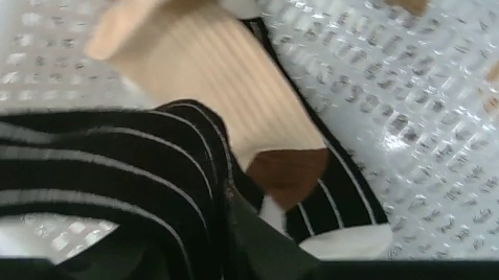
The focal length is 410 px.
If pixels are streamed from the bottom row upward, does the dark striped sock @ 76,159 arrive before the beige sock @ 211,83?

yes

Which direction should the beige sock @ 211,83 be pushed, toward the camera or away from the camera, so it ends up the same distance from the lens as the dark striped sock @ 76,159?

toward the camera

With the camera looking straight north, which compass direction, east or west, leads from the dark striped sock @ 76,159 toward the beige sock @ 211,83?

east

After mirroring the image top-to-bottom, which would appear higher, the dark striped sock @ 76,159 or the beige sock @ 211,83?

the dark striped sock

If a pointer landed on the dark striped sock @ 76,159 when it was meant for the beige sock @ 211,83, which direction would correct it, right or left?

right

